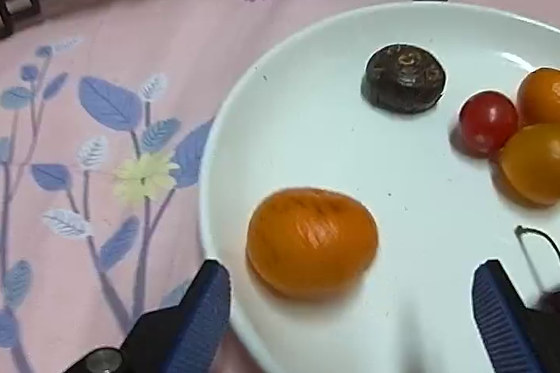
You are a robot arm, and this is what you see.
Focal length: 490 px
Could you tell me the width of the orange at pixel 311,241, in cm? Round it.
Roughly 4 cm.

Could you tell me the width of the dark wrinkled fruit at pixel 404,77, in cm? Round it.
Roughly 4 cm.

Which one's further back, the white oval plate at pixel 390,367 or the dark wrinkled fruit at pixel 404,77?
The dark wrinkled fruit.

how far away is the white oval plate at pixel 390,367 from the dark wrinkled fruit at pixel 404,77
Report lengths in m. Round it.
Roughly 0.14 m.

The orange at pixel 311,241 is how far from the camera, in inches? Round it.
Roughly 6 in.

